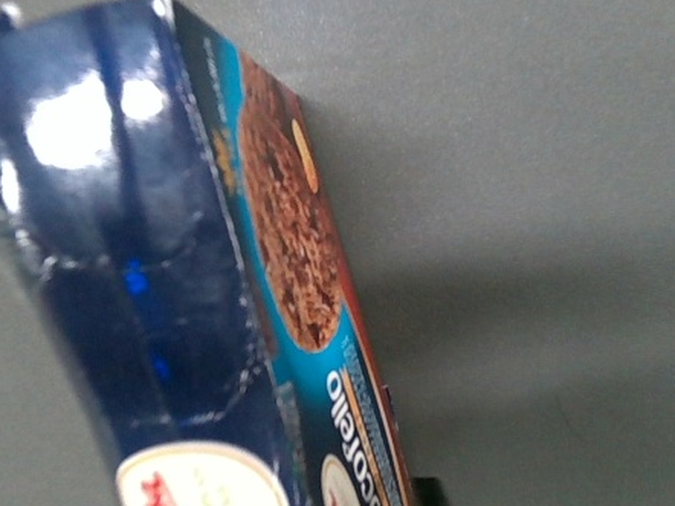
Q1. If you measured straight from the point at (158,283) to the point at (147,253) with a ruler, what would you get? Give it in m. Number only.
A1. 0.004

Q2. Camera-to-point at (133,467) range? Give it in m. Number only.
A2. 0.084

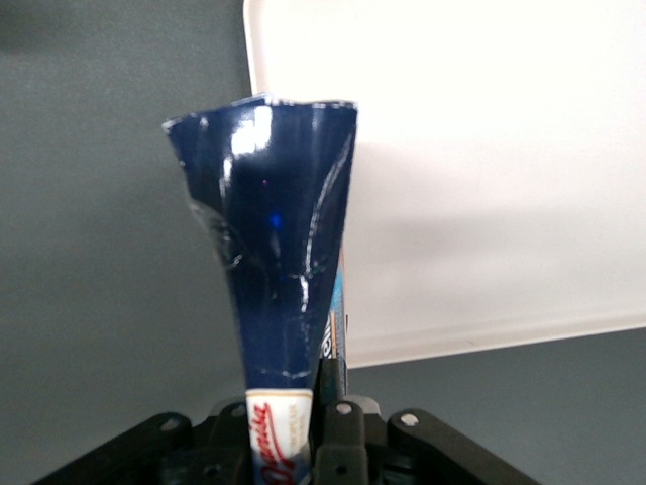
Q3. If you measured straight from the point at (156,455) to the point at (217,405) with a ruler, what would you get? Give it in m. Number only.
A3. 0.026

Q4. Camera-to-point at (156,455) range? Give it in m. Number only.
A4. 0.102

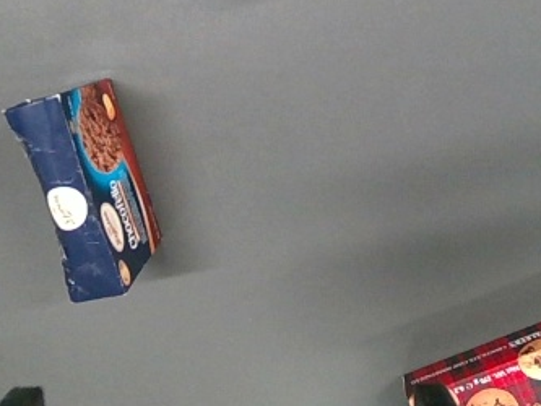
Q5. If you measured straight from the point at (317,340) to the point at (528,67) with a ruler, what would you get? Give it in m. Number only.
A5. 0.295

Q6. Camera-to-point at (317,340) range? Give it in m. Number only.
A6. 0.575

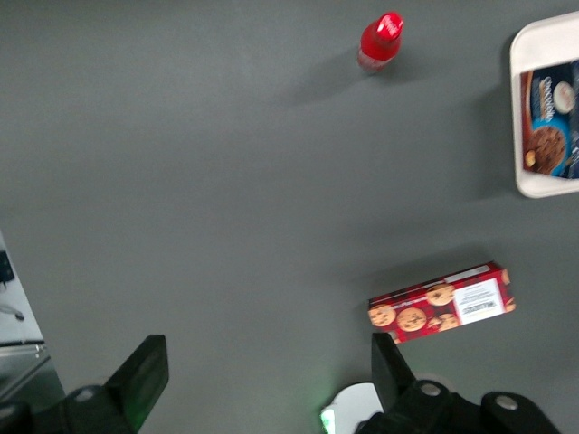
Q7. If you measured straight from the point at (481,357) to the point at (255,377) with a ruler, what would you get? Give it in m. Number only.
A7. 0.379

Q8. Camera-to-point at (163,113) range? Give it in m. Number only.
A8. 0.487

